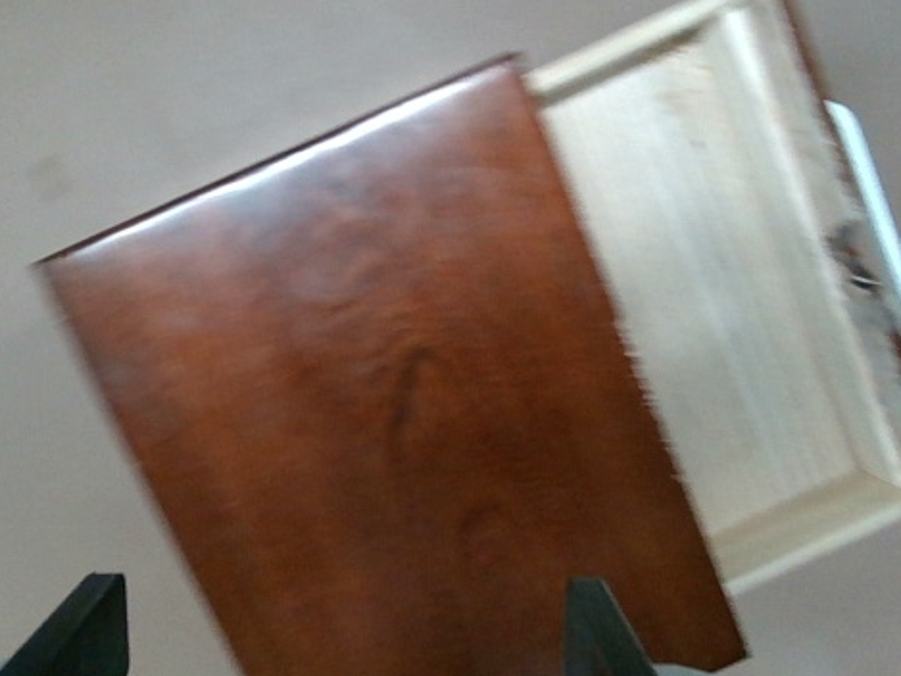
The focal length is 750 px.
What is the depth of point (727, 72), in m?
0.426
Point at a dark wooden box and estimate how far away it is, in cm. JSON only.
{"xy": [390, 421], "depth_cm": 37.6}
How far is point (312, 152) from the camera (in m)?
0.357
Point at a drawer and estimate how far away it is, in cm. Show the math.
Location: (736, 306)
Endpoints: (659, 12), (857, 537)
Size in pixels = √((857 - 659)² + (537 - 12)²) = 561 px
Physical size ≈ 33.1 cm
Depth = focal length · physical size / size in pixels = 750 · 33.1 / 561 = 44.3 cm
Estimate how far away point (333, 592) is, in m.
0.390
